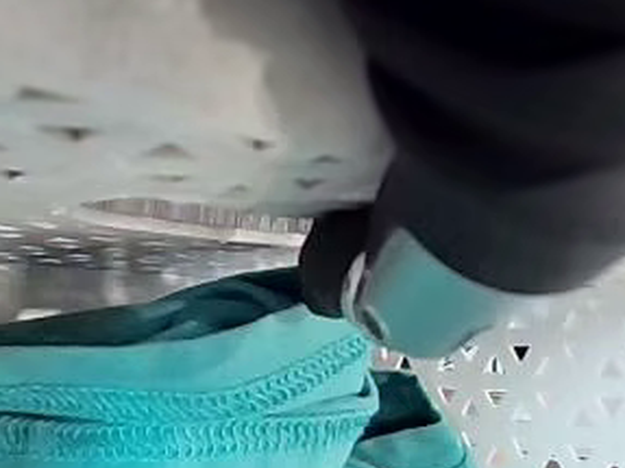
At what distance from the camera does the surface at (366,234) appear?
=> Approx. 9.0 centimeters.
please estimate depth for the surface at (597,7)
=> Approx. 4.7 centimeters.
hey which is further back, the surface at (517,358) or the surface at (523,277)
=> The surface at (517,358).
Depth-wise, the surface at (35,42) or the surface at (410,234): which comes first?
=> The surface at (35,42).
Check whether the distance from the camera to the surface at (595,214) exceeds 9.5 centimeters.
=> No.
